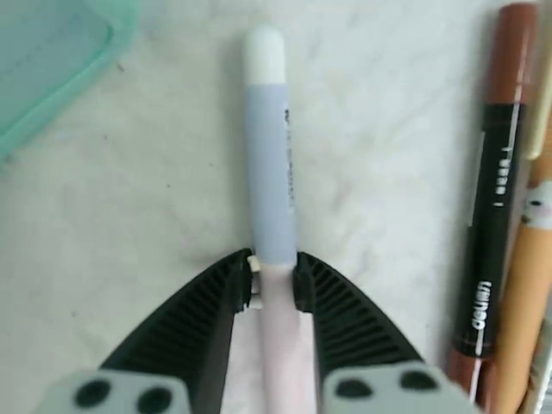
depth from camera for the brown-and-black pen near (496, 172)
Answer: about 0.127m
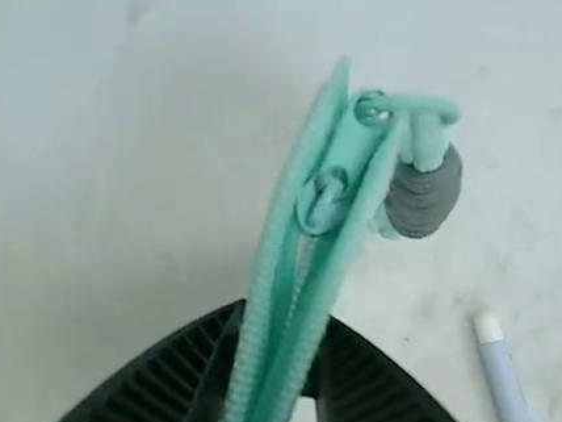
depth from camera for the spot at pixel (227, 12)
Answer: about 0.353m
